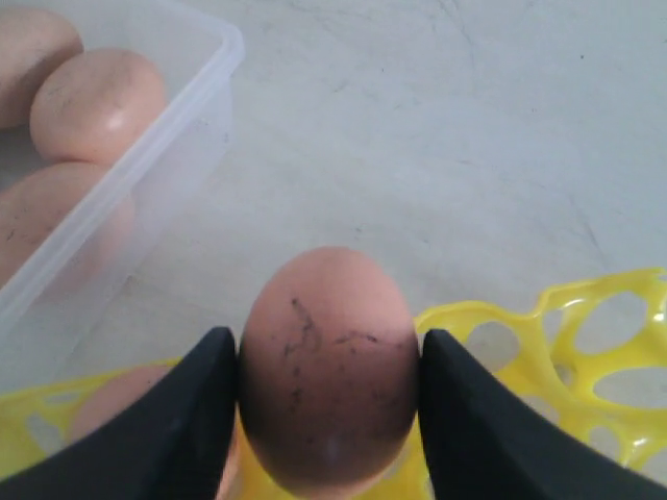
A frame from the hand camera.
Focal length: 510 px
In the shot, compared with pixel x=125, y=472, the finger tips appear higher.
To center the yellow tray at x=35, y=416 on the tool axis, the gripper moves 3.7 in to the left and 1.7 in down.
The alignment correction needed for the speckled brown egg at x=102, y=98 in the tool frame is 3.2 in to the left and 2.0 in up.
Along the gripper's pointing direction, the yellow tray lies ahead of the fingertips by 1.4 in.
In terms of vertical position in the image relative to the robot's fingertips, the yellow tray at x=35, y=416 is further down.
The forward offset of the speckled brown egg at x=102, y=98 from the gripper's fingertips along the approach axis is 3.7 in.
